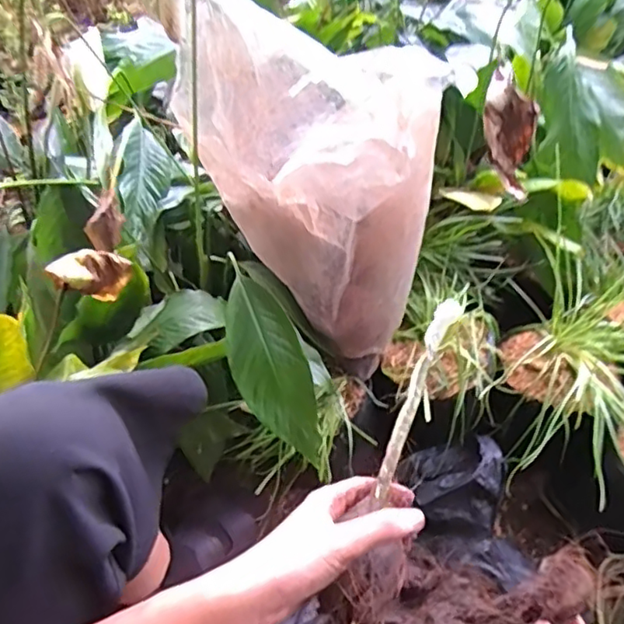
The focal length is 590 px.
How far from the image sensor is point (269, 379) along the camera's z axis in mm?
567

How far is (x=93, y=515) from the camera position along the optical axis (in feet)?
1.150

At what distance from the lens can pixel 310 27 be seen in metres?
0.840

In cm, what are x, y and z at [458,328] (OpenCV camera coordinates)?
(18.7, 2.1, 75.4)

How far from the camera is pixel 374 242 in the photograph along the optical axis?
597 millimetres

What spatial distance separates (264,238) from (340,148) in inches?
6.87

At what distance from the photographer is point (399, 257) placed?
0.617 meters

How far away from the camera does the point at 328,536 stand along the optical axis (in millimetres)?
361

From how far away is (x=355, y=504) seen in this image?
41.0cm

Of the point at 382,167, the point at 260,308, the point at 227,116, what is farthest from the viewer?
the point at 227,116

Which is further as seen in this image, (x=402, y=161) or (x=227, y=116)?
(x=227, y=116)

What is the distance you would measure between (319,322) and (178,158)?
0.313 meters

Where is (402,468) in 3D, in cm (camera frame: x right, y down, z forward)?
(11.9, 20.7, 78.5)

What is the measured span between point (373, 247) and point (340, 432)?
9.10 inches

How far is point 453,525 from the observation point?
0.739m

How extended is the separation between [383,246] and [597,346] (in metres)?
0.328

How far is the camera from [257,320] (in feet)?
1.833

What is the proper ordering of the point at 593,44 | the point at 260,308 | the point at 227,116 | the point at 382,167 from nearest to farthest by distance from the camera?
1. the point at 382,167
2. the point at 260,308
3. the point at 227,116
4. the point at 593,44

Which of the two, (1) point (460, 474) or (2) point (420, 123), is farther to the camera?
(1) point (460, 474)

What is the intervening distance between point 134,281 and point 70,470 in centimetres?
27.7

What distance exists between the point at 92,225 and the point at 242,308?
15.0cm

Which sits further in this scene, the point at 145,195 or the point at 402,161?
the point at 145,195

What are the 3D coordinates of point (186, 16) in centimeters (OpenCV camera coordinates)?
(-10.4, -24.5, 49.2)
